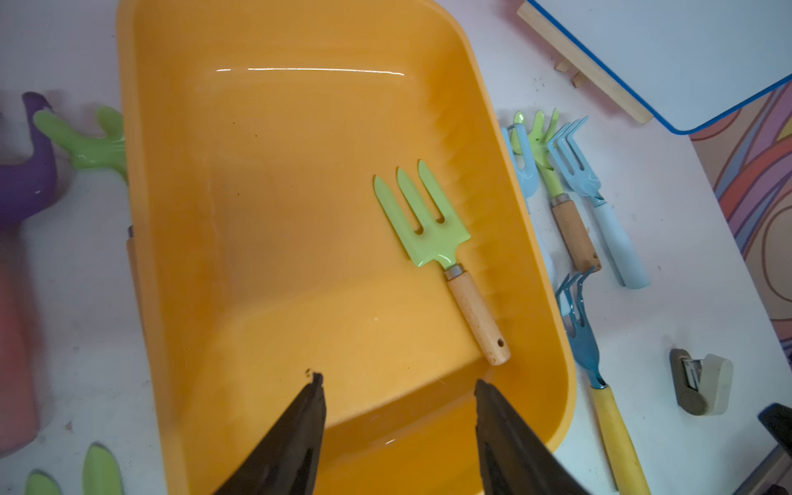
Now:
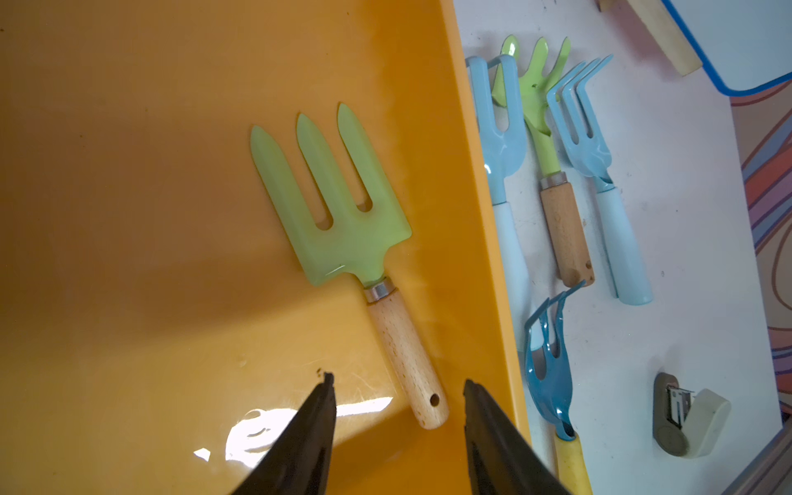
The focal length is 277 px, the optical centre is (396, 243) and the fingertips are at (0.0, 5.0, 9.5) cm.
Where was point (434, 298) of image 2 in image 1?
[491, 278]
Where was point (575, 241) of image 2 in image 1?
[582, 240]
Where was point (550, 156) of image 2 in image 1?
[555, 184]
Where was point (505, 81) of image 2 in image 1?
[519, 138]
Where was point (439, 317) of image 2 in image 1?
[496, 290]
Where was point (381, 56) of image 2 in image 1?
[442, 130]
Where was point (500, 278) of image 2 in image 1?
[540, 259]
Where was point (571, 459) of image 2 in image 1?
[606, 403]
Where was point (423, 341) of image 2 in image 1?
[487, 306]
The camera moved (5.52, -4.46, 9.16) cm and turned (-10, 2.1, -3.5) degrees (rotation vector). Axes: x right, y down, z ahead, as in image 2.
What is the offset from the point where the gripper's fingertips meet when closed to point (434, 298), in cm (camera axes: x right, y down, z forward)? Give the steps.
Match in image 1: (491, 278)
Lens distortion: small
Without the rotation = (491, 278) rotated by (10, -2.1, 3.5) degrees = (478, 235)
Parallax in y = 235 - 298 = -63 px
Pixels from centre = 235 - 243 = -8 px
Depth = (focal length * move down - pixels from centre * move ahead) / parallax = (277 * (-4.46) - (-8) * 9.16) / (-63) = (-1235.42 - (-73.28)) / (-63) = -1162.14 / (-63) = 18.4 cm
Right of the camera: about 2.5 cm
Down from the camera: about 3.5 cm
From the fingertips = (right, down, depth) - fingertips = (2.5, 3.5, 18.4) - (0.0, 5.0, 9.5) = (2.5, -1.5, 8.9) cm
Would closing now pinch that exact spot? no
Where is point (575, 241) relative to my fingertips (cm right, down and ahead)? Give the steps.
Match in image 1: (582, 240)
Lens distortion: small
Without the rotation = (582, 240) rotated by (10, -2.1, 3.5) degrees = (571, 203)
Parallax in y = 203 - 241 = -38 px
Pixels from centre = 203 - 243 = -40 px
Depth = (focal length * move down - pixels from centre * move ahead) / parallax = (277 * (-4.46) - (-40) * 9.16) / (-38) = (-1235.42 - (-366.4)) / (-38) = -869.02 / (-38) = 22.9 cm
Right of the camera = (x - centre x) * depth / focal length = (575 - 396) * 22.9 / 277 = 14.8 cm
Down from the camera = (y - centre y) * depth / focal length = (241 - 243) * 22.9 / 277 = -0.2 cm
From the fingertips = (right, down, depth) - fingertips = (14.8, -0.2, 22.9) - (0.0, 5.0, 9.5) = (14.8, -5.2, 13.4) cm
Would closing now pinch that exact spot? no
